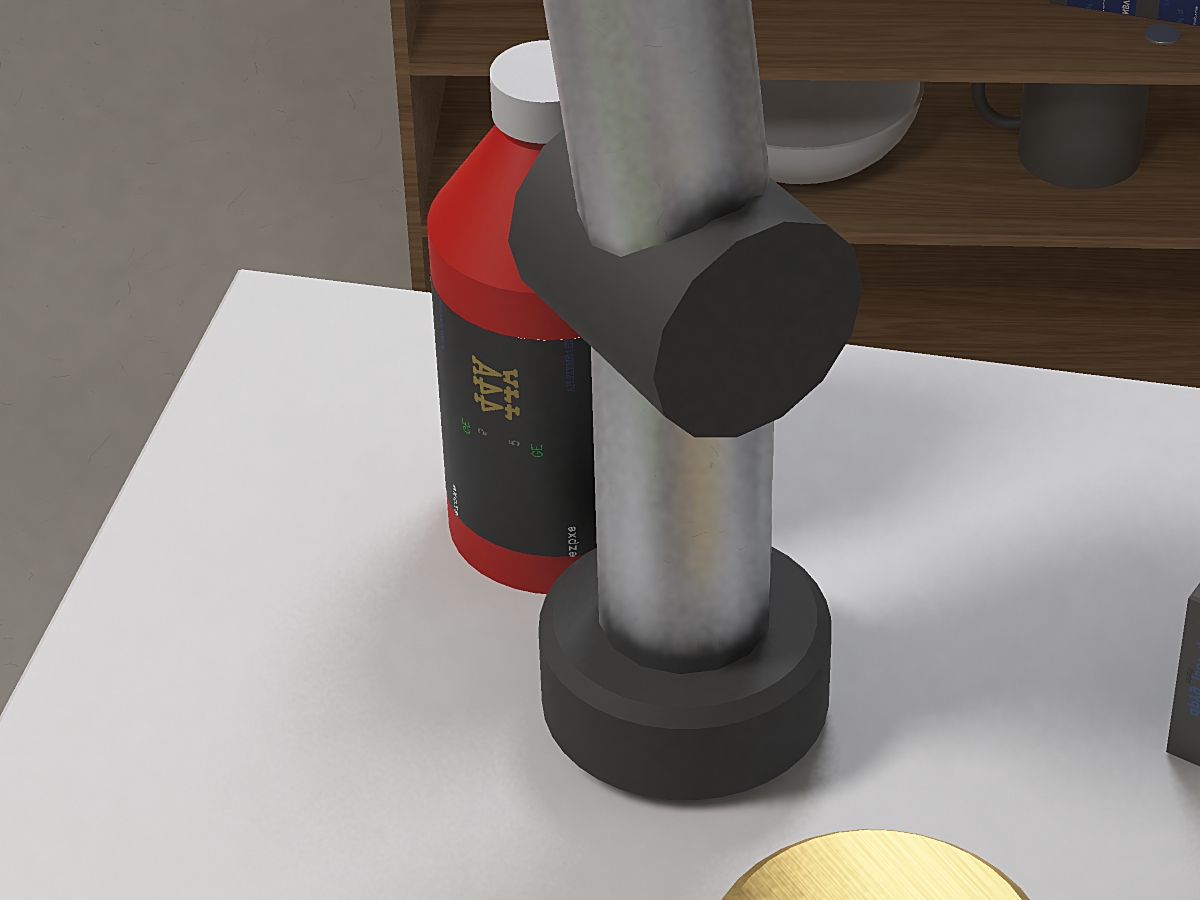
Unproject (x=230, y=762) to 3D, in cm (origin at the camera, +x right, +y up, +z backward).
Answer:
(-10.1, -8.6, -82.1)

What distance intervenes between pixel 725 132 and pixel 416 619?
0.756 feet

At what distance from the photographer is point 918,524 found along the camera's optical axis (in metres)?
0.890

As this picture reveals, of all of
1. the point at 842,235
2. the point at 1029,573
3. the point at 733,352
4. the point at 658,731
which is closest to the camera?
the point at 733,352

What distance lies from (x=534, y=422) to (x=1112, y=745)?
18.1 centimetres

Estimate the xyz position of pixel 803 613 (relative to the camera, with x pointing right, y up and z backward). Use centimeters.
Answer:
(5.5, -4.4, -81.1)

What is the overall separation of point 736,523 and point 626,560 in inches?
1.24

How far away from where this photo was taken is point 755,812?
80.3 centimetres

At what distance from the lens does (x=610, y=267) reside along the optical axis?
71.1cm

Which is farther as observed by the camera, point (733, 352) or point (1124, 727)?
point (1124, 727)

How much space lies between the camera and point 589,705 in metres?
0.792

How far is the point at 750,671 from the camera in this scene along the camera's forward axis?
79.4 cm

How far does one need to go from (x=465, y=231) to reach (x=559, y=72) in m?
0.126

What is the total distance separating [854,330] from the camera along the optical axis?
87.25 inches

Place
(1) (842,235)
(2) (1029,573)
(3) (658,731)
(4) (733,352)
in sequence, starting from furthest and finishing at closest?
(1) (842,235), (2) (1029,573), (3) (658,731), (4) (733,352)

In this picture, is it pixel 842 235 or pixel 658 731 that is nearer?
pixel 658 731

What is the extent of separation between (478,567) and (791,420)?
11.6cm

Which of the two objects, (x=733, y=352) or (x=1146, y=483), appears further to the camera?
(x=1146, y=483)

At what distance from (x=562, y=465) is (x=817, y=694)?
0.098m

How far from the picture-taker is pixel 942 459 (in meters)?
0.912

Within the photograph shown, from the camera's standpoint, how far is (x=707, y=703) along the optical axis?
0.785 meters

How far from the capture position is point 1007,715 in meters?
0.829

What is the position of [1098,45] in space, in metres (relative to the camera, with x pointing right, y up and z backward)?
(0.334, 0.271, -2.011)
